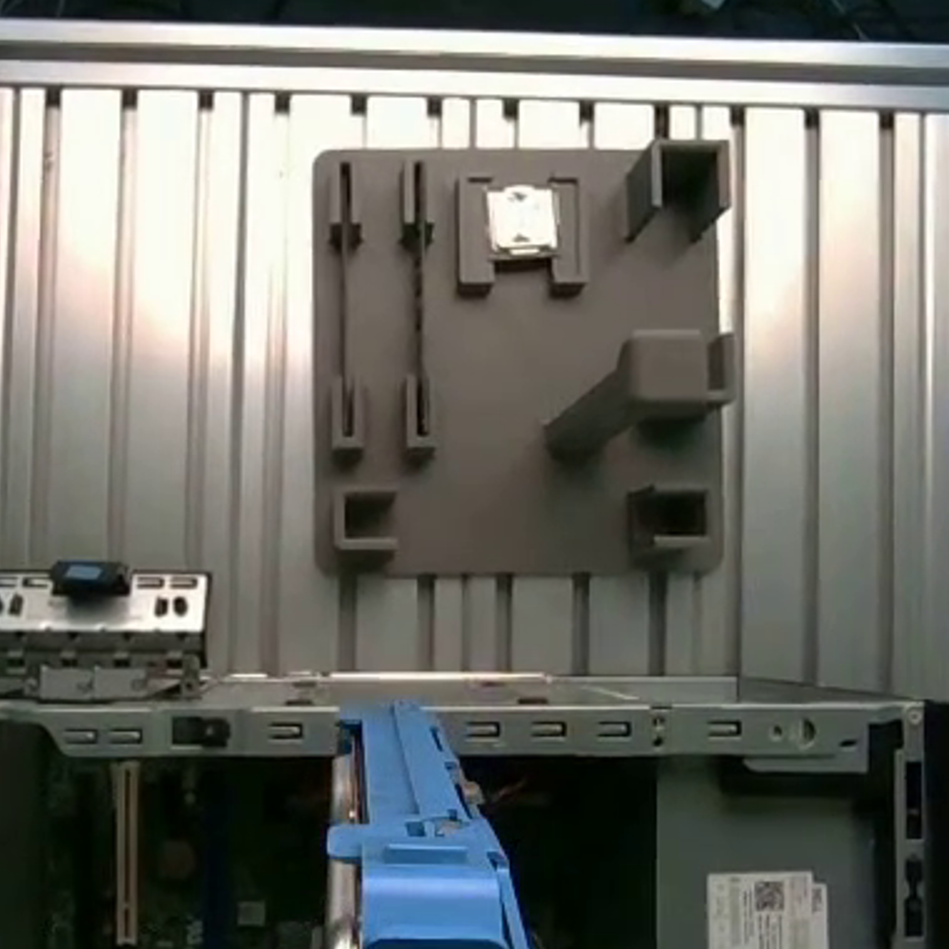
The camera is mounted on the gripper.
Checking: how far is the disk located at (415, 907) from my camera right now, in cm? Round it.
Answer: about 11 cm
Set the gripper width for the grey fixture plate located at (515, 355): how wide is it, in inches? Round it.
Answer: about 8 in
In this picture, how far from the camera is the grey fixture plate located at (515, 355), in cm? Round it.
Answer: about 50 cm
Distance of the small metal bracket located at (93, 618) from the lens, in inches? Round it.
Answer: about 15 in
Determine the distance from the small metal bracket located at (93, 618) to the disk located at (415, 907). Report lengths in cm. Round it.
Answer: about 28 cm
